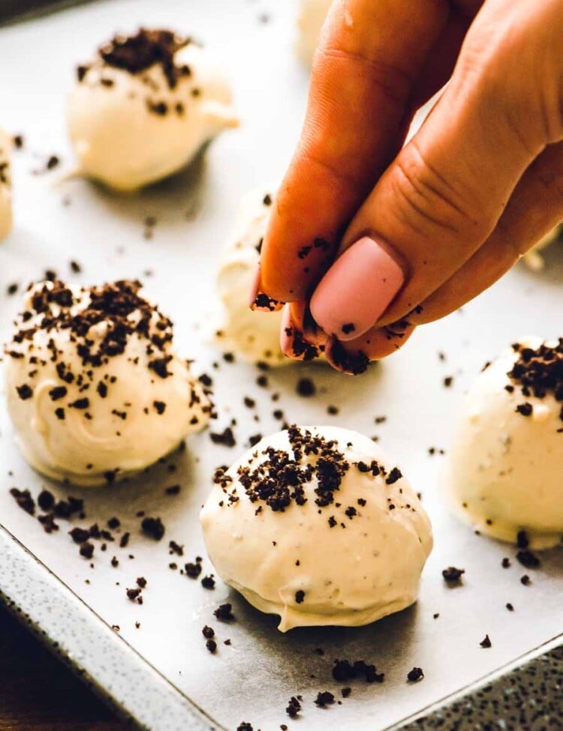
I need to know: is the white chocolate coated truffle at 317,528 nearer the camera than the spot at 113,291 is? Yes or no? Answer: yes
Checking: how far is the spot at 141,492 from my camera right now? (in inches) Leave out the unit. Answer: 11.3
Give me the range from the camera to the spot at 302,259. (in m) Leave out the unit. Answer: 0.227
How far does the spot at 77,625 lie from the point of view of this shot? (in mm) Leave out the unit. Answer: 237
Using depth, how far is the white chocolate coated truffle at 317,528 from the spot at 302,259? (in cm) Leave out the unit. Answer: 5.1
